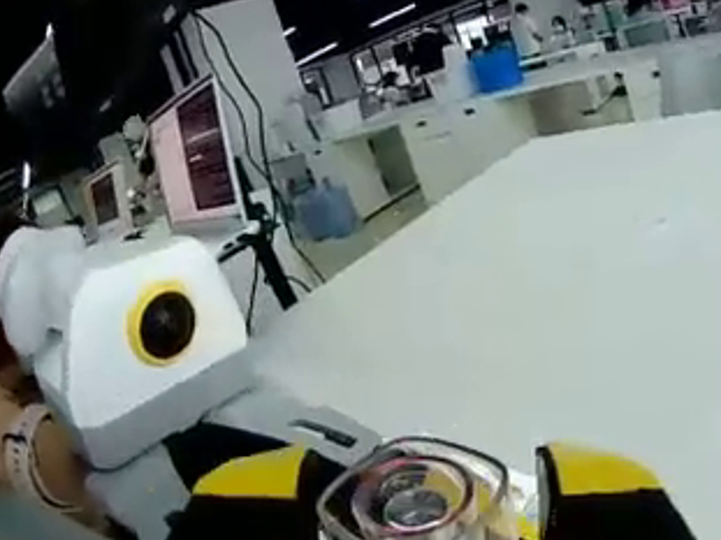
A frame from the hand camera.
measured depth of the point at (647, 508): 7 cm
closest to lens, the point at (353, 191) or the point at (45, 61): The point at (45, 61)
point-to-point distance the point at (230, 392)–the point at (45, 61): 165 cm
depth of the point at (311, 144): 393 cm
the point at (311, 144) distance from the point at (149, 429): 395 cm
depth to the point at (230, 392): 18 cm
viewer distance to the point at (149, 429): 15 cm
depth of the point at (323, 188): 386 cm
